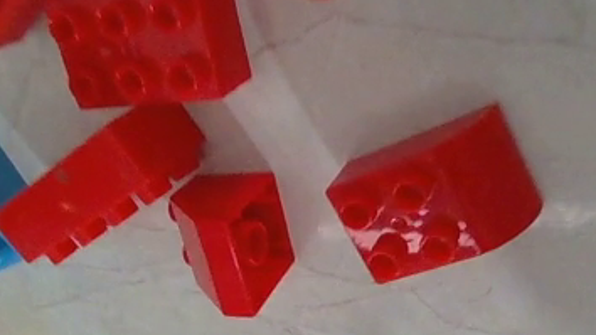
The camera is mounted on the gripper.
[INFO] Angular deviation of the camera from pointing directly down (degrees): 33
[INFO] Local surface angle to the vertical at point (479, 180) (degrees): 43
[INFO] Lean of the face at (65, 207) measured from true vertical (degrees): 89
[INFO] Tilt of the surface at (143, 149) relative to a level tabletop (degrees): 83
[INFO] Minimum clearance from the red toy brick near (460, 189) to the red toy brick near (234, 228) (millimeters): 25
